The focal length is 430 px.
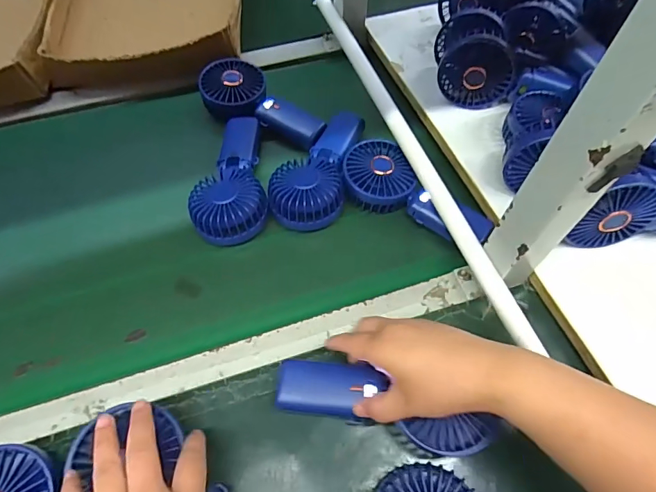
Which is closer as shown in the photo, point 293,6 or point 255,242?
point 255,242

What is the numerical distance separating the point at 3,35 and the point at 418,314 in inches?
32.09

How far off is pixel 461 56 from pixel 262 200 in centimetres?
30.8

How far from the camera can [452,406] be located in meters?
0.302

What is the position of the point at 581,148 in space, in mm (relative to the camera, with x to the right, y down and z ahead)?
(162, -62, 277)

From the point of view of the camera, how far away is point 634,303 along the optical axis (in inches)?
22.62

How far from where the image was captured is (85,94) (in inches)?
23.34

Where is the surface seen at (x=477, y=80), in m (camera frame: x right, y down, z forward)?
(0.179, -0.198, 0.514)

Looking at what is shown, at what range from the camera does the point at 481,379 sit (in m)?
0.292

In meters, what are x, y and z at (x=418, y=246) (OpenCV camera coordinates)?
(0.102, 0.000, 0.484)

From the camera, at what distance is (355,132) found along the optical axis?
550mm

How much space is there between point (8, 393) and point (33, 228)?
191mm

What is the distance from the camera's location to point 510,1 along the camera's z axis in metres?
0.601

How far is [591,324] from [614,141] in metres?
0.442

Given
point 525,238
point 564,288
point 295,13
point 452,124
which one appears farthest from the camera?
point 295,13

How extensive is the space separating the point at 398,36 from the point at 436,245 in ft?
1.132

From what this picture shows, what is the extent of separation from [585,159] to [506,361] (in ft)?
0.464

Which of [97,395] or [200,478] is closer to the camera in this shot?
[200,478]

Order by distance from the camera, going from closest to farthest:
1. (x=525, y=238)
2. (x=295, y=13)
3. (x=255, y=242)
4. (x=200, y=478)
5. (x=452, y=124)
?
(x=200, y=478), (x=525, y=238), (x=255, y=242), (x=452, y=124), (x=295, y=13)

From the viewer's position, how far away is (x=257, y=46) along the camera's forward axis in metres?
0.651

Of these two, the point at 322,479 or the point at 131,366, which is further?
the point at 131,366

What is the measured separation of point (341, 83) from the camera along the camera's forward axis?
0.603m

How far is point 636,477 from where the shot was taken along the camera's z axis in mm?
258
